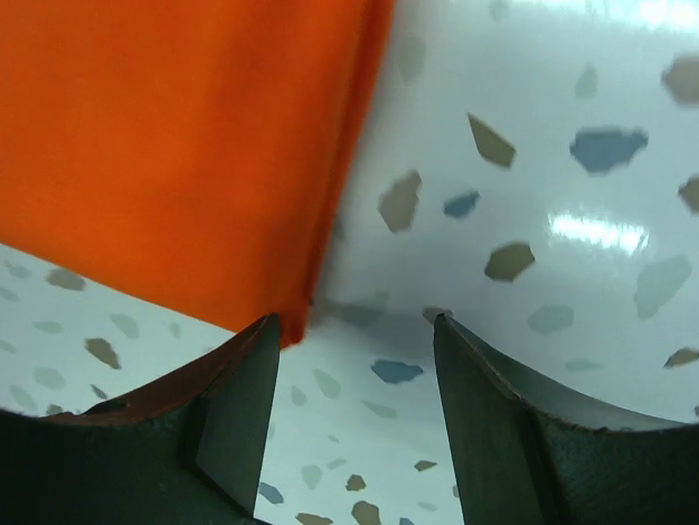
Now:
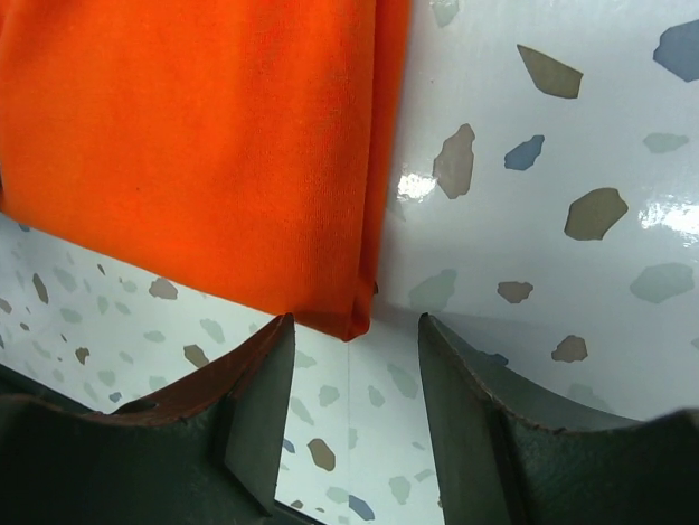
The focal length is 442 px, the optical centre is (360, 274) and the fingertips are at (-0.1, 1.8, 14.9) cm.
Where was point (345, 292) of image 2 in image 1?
[289, 301]
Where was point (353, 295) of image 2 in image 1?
[294, 305]
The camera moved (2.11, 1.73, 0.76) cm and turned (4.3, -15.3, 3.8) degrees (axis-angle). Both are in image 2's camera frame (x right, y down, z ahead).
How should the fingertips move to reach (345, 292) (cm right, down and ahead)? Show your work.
Same point in image 1: (289, 301)
Lens distortion: small
Corrected for the turn = (289, 301) rotated by (-4.3, 15.3, -3.8) degrees = (411, 335)
Disparity in x = 411 - 345 = 66 px
Pixels from centre = 411 - 360 = 51 px
Depth = (focal length * move right - pixels from centre * move ahead) / disparity = (442 * 2.11 - 51 * 0.76) / 66 = (932.62 - 38.76) / 66 = 893.86 / 66 = 13.5 cm
Right of the camera = (x - centre x) * depth / focal length = (345 - 360) * 13.5 / 442 = -0.5 cm
Down from the camera = (y - centre y) * depth / focal length = (292 - 274) * 13.5 / 442 = 0.5 cm
From the fingertips = (right, down, depth) - fingertips = (-0.5, 0.5, 13.5) - (-0.1, 1.8, 14.9) = (-0.4, -1.3, -1.4) cm
Between the fingers? no
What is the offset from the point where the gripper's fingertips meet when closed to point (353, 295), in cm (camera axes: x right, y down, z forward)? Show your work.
Same point in image 1: (294, 305)
Lens distortion: small
Corrected for the turn = (294, 305) rotated by (-4.3, 15.3, -3.8) degrees = (416, 339)
Disparity in x = 416 - 353 = 63 px
Pixels from centre = 416 - 360 = 56 px
Depth = (focal length * move right - pixels from centre * move ahead) / disparity = (442 * 2.11 - 56 * 0.76) / 63 = (932.62 - 42.56) / 63 = 890.06 / 63 = 14.1 cm
Right of the camera = (x - centre x) * depth / focal length = (353 - 360) * 14.1 / 442 = -0.2 cm
Down from the camera = (y - centre y) * depth / focal length = (295 - 274) * 14.1 / 442 = 0.7 cm
From the fingertips = (right, down, depth) - fingertips = (-0.2, 0.7, 14.1) - (-0.1, 1.8, 14.9) = (-0.1, -1.1, -0.8) cm
Between the fingers? maybe
